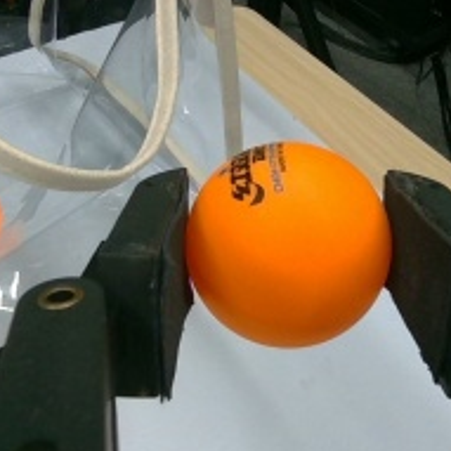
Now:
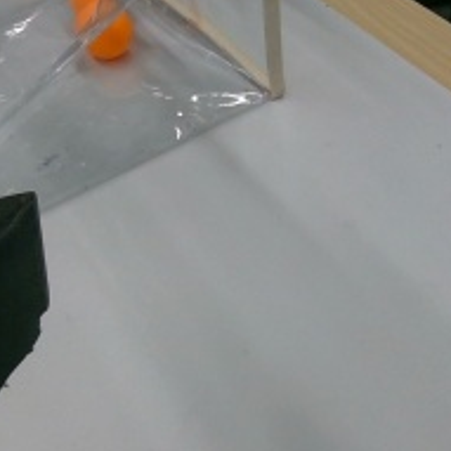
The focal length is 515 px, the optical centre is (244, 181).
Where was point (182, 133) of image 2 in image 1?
hidden
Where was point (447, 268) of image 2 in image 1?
[403, 436]
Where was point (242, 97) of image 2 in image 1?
hidden
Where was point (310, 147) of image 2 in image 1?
hidden
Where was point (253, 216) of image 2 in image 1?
[207, 372]
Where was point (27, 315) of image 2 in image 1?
on the gripper
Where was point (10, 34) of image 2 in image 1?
out of view
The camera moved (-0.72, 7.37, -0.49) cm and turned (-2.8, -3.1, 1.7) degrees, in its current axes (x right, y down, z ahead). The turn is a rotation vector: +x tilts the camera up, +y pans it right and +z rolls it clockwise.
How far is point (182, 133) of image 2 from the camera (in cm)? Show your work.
Same point in image 1: hidden, so can't triangulate
Estimated depth ≈ 34.1 cm
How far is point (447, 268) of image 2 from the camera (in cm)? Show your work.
Same point in image 1: (403, 436)
Lens distortion: small
Without the rotation = (403, 436) rotated by (2.8, 3.1, -1.7) degrees = (437, 405)
Shift in y = 405 - 268 = 137 px
Pixels from centre = 405 - 181 = 224 px
Depth = (focal length * move down - pixels from centre * move ahead) / shift = (515 * 7.37 - 224 * (-0.49)) / 137 = (3795.55 - (-109.76)) / 137 = 3905.31 / 137 = 28.5 cm
